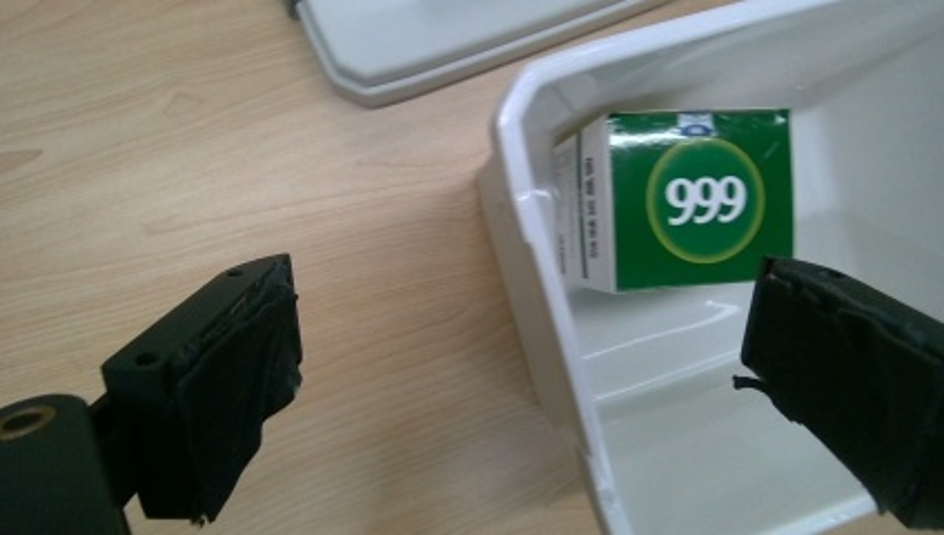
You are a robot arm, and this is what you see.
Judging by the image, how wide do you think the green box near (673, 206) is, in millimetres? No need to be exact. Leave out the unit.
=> 74
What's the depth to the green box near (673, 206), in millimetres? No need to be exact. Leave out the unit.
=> 208
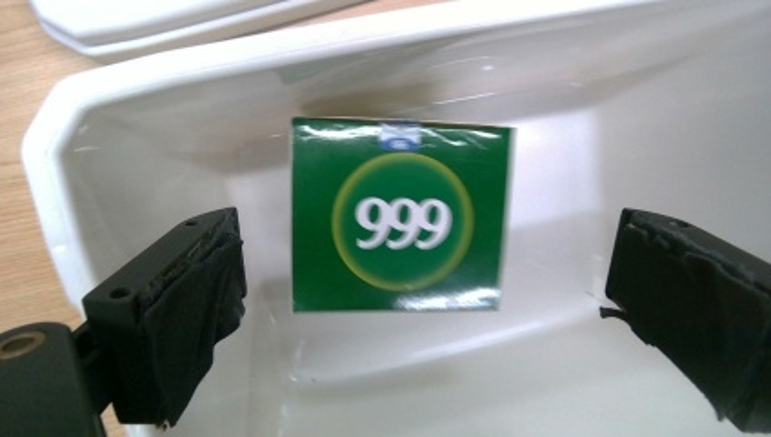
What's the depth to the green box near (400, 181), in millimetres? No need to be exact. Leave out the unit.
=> 155
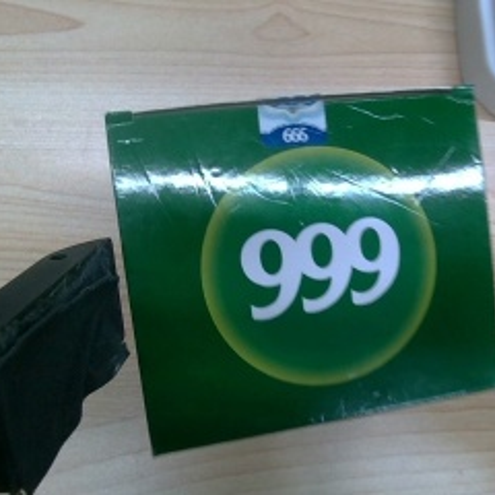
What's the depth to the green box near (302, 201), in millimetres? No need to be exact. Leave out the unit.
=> 99
